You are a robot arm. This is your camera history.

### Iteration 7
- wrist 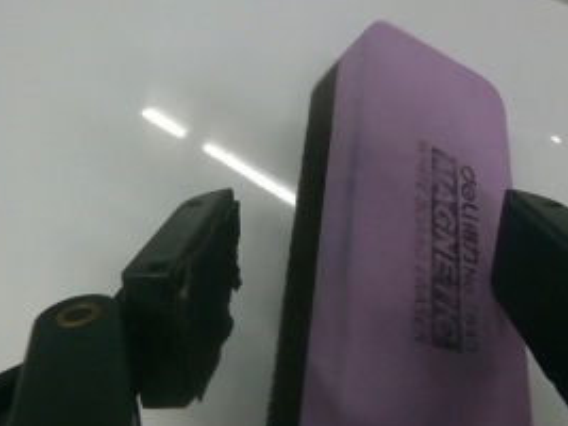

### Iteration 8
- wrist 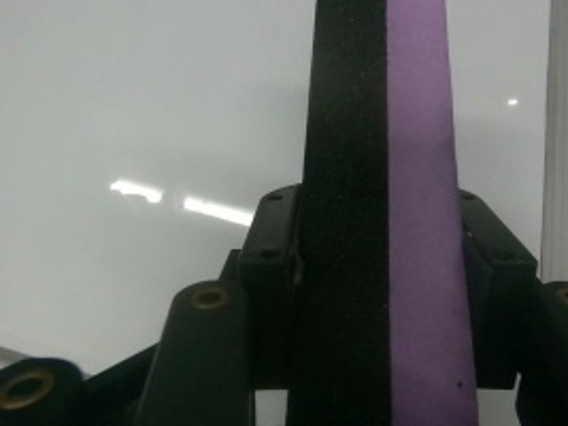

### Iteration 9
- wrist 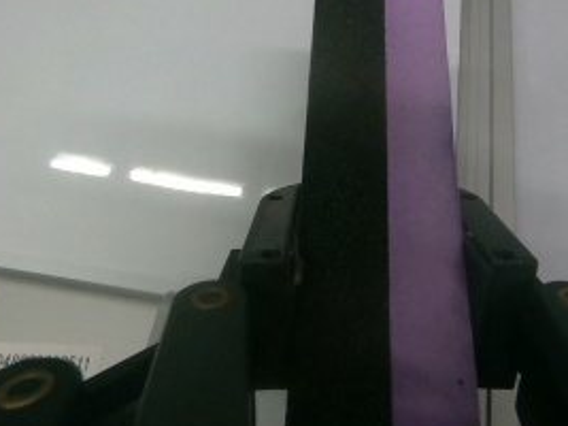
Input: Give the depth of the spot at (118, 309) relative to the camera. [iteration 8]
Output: 16.6cm.
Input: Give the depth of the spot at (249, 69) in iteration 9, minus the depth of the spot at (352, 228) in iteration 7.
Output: 7.8cm.
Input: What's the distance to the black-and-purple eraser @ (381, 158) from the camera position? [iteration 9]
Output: 8.8cm.
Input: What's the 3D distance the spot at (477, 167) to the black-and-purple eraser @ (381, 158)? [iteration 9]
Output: 6.4cm.
